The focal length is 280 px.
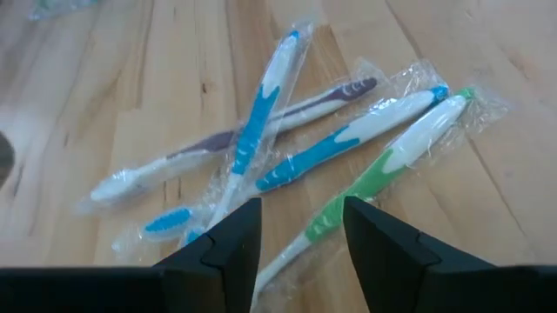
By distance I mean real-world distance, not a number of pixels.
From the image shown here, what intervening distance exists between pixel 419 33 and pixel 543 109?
85mm

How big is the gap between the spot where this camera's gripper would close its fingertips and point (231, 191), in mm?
51

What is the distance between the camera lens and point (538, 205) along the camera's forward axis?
0.408ft

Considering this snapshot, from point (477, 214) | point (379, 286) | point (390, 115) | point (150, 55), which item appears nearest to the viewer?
point (379, 286)

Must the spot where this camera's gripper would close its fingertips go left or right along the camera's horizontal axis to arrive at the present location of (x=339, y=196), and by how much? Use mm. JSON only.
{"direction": "right", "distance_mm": 20}

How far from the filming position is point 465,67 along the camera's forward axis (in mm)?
166

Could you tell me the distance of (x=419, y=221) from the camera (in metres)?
0.133

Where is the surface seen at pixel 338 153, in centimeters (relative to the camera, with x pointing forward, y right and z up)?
(15.4, 3.2, 0.3)

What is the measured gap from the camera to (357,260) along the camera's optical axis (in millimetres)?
92

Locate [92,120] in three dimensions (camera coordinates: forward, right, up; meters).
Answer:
(0.224, -0.150, 0.031)

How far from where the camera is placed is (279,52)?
0.193m

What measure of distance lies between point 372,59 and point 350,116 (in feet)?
0.158

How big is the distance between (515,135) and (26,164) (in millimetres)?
327

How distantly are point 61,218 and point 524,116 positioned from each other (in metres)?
0.282

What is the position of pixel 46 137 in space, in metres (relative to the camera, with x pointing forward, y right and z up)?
(0.227, -0.191, 0.017)

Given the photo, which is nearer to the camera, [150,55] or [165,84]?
[165,84]

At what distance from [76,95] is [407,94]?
0.877 feet

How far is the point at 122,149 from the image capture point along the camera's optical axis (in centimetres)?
20.1

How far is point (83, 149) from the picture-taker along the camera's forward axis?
211mm

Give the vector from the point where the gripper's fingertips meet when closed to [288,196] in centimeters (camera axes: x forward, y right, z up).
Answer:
(4.5, -0.6, -0.2)

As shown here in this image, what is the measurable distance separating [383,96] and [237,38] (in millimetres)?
129

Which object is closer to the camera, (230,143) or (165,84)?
(230,143)

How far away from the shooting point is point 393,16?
199mm

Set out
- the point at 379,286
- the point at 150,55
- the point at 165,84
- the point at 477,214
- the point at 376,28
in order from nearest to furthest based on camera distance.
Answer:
the point at 379,286 < the point at 477,214 < the point at 376,28 < the point at 165,84 < the point at 150,55

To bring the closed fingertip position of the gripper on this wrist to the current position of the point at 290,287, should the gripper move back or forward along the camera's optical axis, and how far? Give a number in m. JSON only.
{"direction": "forward", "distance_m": 0.023}

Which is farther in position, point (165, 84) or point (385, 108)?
point (165, 84)

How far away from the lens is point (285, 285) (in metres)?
0.133
